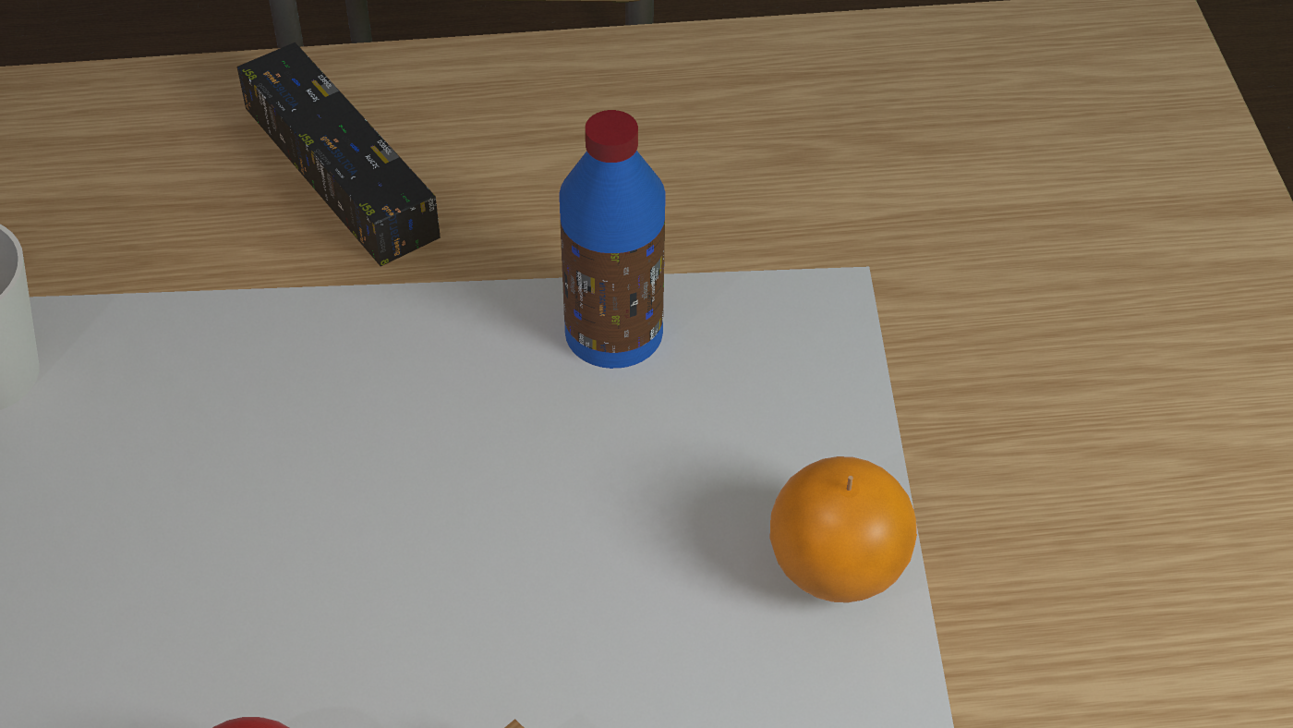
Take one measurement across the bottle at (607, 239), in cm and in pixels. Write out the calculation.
Actual size ≈ 6.1 cm
Opposite edges: (561, 239), (664, 239)
Size in pixels = 664 − 561 = 103 px
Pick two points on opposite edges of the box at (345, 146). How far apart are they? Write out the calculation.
Actual size ≈ 5.6 cm
Opposite edges: (307, 179), (370, 125)
Size in pixels = √((370 − 307)² + (179 − 125)²) = 83 px
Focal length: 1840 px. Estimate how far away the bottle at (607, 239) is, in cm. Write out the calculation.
Depth = focal length × actual size ÷ size in pixels = 1840 × 6.1 ÷ 103 = 109.0 cm
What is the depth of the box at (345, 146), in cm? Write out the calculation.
Depth = focal length × actual size ÷ size in pixels = 1840 × 5.6 ÷ 83 = 124.1 cm
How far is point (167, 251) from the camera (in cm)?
121.5
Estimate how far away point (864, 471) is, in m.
1.008
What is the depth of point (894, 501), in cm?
100.0
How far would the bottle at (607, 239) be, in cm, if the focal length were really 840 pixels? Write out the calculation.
Depth = focal length × actual size ÷ size in pixels = 840 × 6.1 ÷ 103 = 49.7 cm
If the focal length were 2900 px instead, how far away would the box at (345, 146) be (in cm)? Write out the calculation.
Depth = focal length × actual size ÷ size in pixels = 2900 × 5.6 ÷ 83 = 195.7 cm
